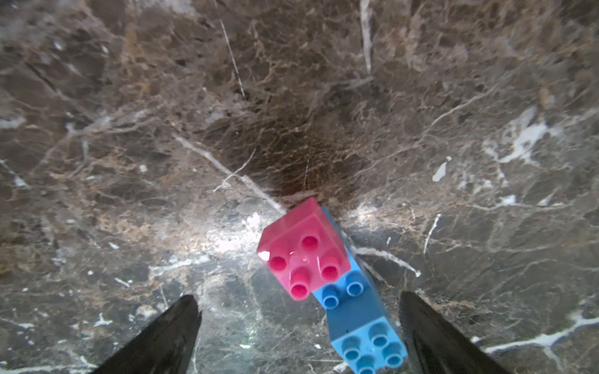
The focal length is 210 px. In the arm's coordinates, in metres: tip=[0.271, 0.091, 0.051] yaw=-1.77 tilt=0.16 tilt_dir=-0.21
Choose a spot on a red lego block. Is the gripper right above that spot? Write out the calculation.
Red lego block: at (302, 252)
Spot straight below the gripper: (299, 304)
Gap right in the image: about 0.001 m
Gap up in the image: about 0.024 m
Image right, in the arm's axes = (cos(yaw), sin(yaw)) = (cos(-1.77), sin(-1.77)) = (-0.198, -0.980)
Image up, in the arm's axes = (-sin(yaw), cos(yaw)) = (0.980, -0.198)
Move = gap right * image right + gap up * image up = 0.001 * (-0.198, -0.980) + 0.024 * (0.980, -0.198) = (0.023, -0.006) m
Target = tip + move = (0.271, 0.091) + (0.023, -0.006) = (0.294, 0.085) m
Distance to move = sqrt(0.023^2 + (-0.006)^2) = 0.024 m
Lined up (within 0.02 m)? 0.024 >= 0.02, so no
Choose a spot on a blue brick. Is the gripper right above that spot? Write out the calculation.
Blue brick: at (362, 334)
Spot straight below the gripper: (299, 304)
Gap right in the image: about 0.034 m
Gap up in the image: about -0.025 m
Image right, in the arm's axes = (cos(yaw), sin(yaw)) = (cos(-1.77), sin(-1.77)) = (-0.198, -0.980)
Image up, in the arm's axes = (-sin(yaw), cos(yaw)) = (0.980, -0.198)
Move = gap right * image right + gap up * image up = 0.034 * (-0.198, -0.980) + (-0.025) * (0.980, -0.198) = (-0.031, -0.028) m
Target = tip + move = (0.271, 0.091) + (-0.031, -0.028) = (0.240, 0.063) m
Distance to move = sqrt((-0.031)^2 + (-0.028)^2) = 0.042 m
Lined up (within 0.02 m)? 0.042 >= 0.02, so no
